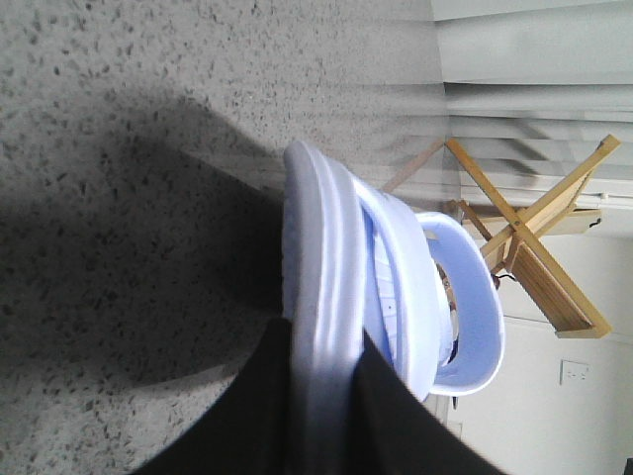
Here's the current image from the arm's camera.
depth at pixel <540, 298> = 1.013 meters.
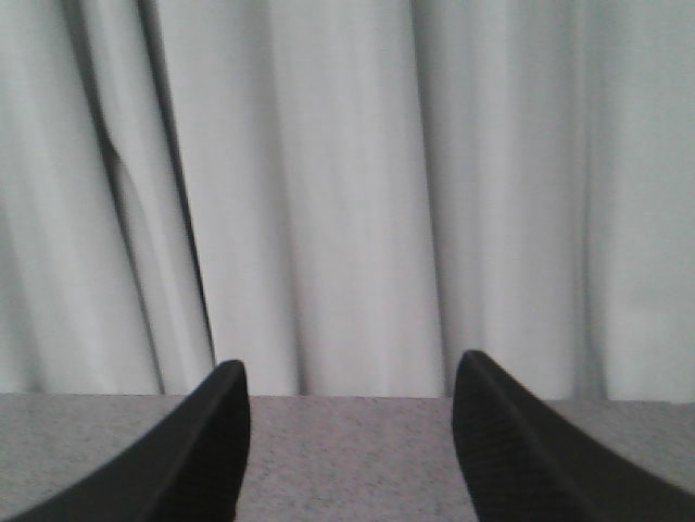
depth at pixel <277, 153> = 0.575 meters.
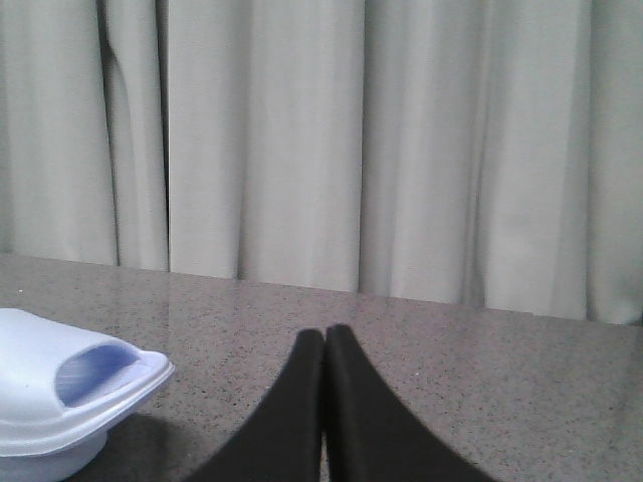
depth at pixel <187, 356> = 0.464 meters.
